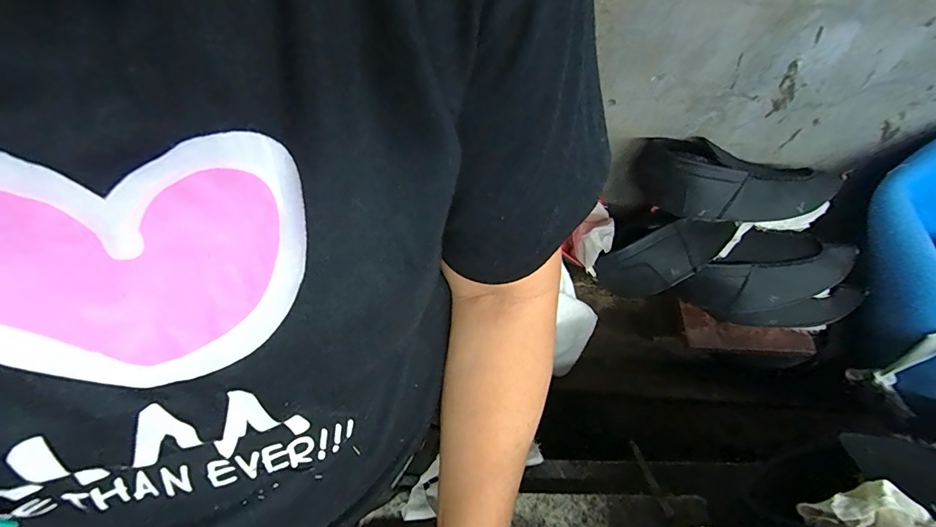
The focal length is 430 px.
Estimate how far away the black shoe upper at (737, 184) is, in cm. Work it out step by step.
Endpoints: (635, 157), (821, 205)
Real span ≈ 28.7 cm
Span in the image = √((821 - 635)² + (205 - 157)²) = 192 px
Distance from the camera = focal length · real span / span in the image = 430 · 28.7 / 192 = 64.3 cm
